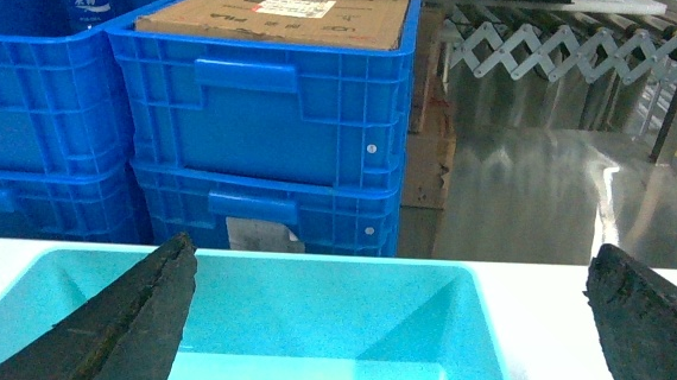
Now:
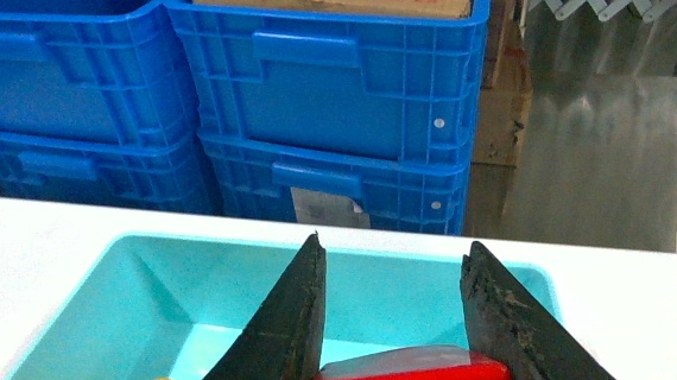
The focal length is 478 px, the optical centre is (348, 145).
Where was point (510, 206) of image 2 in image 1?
[439, 245]
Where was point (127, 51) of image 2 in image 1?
[63, 73]
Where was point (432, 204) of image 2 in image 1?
[366, 230]
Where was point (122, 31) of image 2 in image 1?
[60, 52]
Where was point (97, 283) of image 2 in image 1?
[20, 297]
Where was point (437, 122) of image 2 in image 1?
[370, 148]
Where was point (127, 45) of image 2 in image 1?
[64, 67]
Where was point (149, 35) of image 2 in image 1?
[87, 59]
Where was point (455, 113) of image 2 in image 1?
[386, 139]
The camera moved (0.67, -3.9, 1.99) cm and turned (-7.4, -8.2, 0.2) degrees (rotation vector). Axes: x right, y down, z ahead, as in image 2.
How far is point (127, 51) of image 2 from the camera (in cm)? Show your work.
Match in image 1: (63, 73)
Lens distortion: small
With the camera's turn undone = (63, 73) rotated by (7.4, 8.2, -0.2) degrees = (143, 17)
Parallax in y = 17 - 51 = -34 px
Pixels from centre = 17 - 145 = -128 px
Depth = (focal length · move down - pixels from centre · move ahead) / parallax = (478 · (-3.9) - (-128) · 1.99) / (-34) = (-1864.2 - (-254.72)) / (-34) = -1609.48 / (-34) = 47.3 cm
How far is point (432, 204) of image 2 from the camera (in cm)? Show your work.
Match in image 1: (366, 230)
Lens distortion: small
With the camera's turn undone = (366, 230) rotated by (7.4, 8.2, -0.2) degrees = (435, 168)
Parallax in y = 168 - 204 = -36 px
Pixels from centre = 168 - 145 = 23 px
Depth = (focal length · move down - pixels from centre · move ahead) / parallax = (478 · (-3.9) - 23 · 1.99) / (-36) = (-1864.2 - 45.77) / (-36) = -1909.97 / (-36) = 53.1 cm
